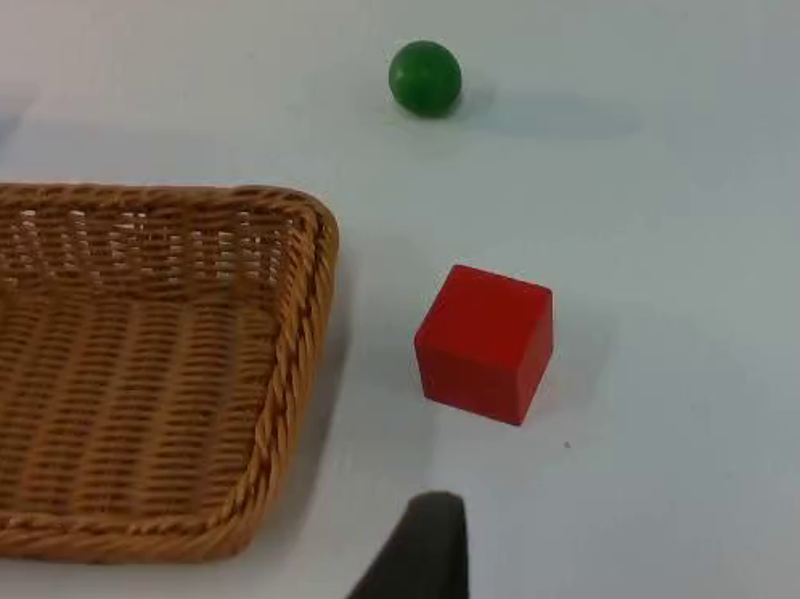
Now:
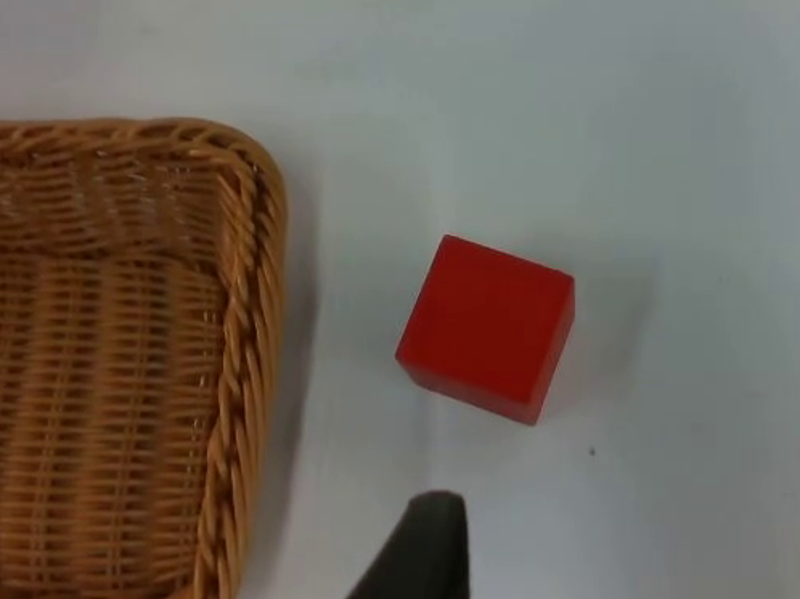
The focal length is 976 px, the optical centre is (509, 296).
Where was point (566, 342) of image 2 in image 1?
[546, 370]
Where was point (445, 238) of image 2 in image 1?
[455, 266]
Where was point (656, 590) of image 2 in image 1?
[619, 547]
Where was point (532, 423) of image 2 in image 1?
[518, 423]
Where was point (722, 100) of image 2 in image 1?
[665, 216]
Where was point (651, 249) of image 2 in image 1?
[613, 309]
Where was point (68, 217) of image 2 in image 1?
[164, 265]
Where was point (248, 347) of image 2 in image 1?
[304, 319]
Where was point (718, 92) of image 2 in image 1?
[662, 211]
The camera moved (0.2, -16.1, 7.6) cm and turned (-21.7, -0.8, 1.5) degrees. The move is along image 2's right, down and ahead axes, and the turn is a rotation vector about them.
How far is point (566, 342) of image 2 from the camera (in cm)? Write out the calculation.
Match in image 1: (546, 370)
Lens distortion: small
Corrected for the turn = (546, 370) rotated by (21.7, 0.8, -1.5) degrees = (559, -10)
Parallax in y = -10 − 342 = -352 px
Pixels from centre = -10 − 296 = -306 px
Depth = (focal length × move down − pixels from centre × move ahead) / parallax = (976 × (-16.1) − (-306) × 7.6) / (-352) = (-15713.6 − (-2325.6)) / (-352) = -13388 / (-352) = 38.0 cm
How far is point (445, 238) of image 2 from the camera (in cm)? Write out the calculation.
Match in image 1: (455, 266)
Lens distortion: small
Corrected for the turn = (455, 266) rotated by (21.7, 0.8, -1.5) degrees = (459, -126)
Parallax in y = -126 − 238 = -364 px
Pixels from centre = -126 − 296 = -422 px
Depth = (focal length × move down − pixels from centre × move ahead) / parallax = (976 × (-16.1) − (-422) × 7.6) / (-364) = (-15713.6 − (-3207.2)) / (-364) = -12506.4 / (-364) = 34.4 cm
